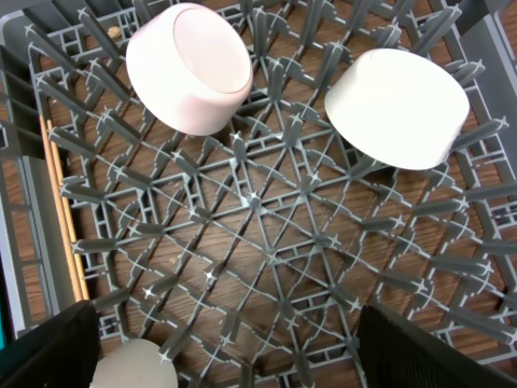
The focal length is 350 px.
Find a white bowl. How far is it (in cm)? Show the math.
Location: (399, 108)
Endpoints: (341, 76), (454, 138)
Apparent span = sqrt((454 - 341)**2 + (138 - 76)**2) = 129 px
Physical span ~ 10.4 cm
Depth = focal length * physical span / apparent span = 350 * 10.4 / 129 = 28.2 cm
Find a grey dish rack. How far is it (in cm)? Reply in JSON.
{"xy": [490, 271], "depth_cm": 26.5}
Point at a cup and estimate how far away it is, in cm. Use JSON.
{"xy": [136, 370], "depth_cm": 28.7}
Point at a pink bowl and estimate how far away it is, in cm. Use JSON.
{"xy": [190, 69], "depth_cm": 27.9}
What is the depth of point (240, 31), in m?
0.395
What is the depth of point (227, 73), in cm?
30.3
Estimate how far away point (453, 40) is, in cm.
36.6
